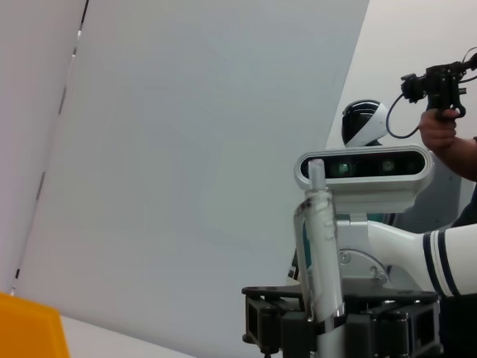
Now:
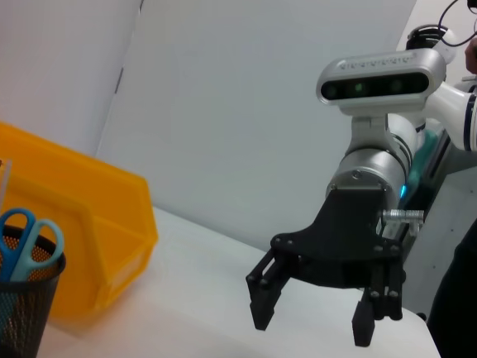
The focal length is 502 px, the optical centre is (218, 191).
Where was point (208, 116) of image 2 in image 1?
[141, 215]
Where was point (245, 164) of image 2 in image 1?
[185, 265]
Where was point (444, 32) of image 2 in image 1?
[377, 106]
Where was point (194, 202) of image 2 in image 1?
[132, 313]
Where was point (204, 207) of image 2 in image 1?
[144, 317]
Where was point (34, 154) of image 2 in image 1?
out of view
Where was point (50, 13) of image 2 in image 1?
out of view
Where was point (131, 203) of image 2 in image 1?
[40, 342]
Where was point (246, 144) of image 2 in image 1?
[185, 243]
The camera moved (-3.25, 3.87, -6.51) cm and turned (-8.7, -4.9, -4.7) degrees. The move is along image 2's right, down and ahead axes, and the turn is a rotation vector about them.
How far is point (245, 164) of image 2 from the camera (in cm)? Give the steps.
Same point in image 1: (185, 265)
Lens distortion: small
Corrected for the turn = (185, 265) rotated by (8.7, 4.9, 4.7) degrees = (225, 187)
Disparity in y = 187 - 164 = 23 px
Pixels from centre = 187 - 191 = -4 px
Depth = (focal length * move down - pixels from centre * move ahead) / disparity = (502 * 3.87 - (-4) * (-6.51)) / 23 = (1942.74 - 26.04) / 23 = 1916.7 / 23 = 83.3 cm
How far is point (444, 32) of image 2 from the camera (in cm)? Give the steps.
Same point in image 1: (377, 106)
Lens distortion: small
Corrected for the turn = (377, 106) rotated by (8.7, 4.9, 4.7) degrees = (443, 37)
Disparity in y = 37 - 32 = 5 px, too small to triangulate
Depth by eye ≈ 199.7 cm
